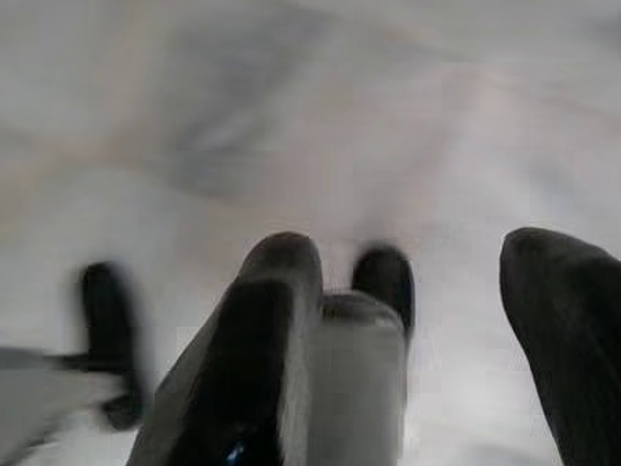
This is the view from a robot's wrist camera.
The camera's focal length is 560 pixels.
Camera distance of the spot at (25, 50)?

~73.1 centimetres

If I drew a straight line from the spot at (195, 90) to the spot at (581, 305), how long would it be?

~67.8 centimetres

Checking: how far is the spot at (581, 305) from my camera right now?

~6.8 centimetres

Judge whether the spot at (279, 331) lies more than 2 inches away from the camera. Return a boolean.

true

